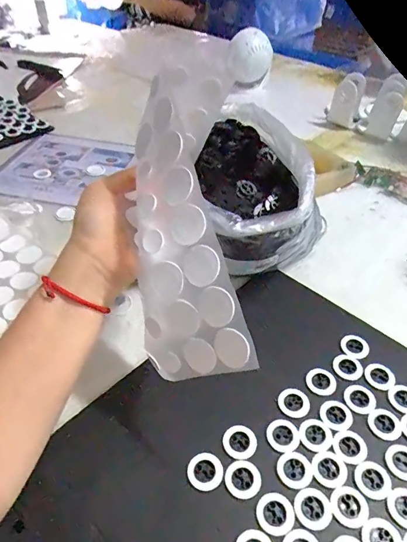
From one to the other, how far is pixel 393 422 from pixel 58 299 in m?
0.314

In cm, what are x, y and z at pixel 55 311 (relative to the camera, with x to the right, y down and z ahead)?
(-12.2, 3.3, 32.8)

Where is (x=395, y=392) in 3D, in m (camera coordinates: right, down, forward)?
(0.184, 0.117, 0.384)

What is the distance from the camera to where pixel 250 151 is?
1.656 feet

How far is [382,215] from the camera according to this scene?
60.8 cm

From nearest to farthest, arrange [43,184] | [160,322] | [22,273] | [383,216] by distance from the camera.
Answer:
[160,322], [22,273], [383,216], [43,184]

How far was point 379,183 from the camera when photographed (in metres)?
0.655

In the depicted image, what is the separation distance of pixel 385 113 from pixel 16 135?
703 millimetres

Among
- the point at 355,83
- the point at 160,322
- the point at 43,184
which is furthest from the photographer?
the point at 355,83

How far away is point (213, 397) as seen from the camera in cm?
37.9

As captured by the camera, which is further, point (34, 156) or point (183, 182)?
point (34, 156)

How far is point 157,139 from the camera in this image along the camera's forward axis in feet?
1.017

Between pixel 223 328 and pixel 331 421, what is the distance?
16.1cm

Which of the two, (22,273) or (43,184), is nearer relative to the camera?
(22,273)

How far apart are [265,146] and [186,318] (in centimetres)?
29.9

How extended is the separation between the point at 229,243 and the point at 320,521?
0.813 ft

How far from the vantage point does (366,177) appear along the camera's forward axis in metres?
0.658

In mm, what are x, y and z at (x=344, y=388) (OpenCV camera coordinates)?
(136, 114, 386)

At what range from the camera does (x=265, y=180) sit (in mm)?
488

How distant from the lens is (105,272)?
13.13 inches

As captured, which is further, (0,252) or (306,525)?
(0,252)

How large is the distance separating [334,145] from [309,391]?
23.18 inches

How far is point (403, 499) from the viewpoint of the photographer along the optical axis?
0.317m
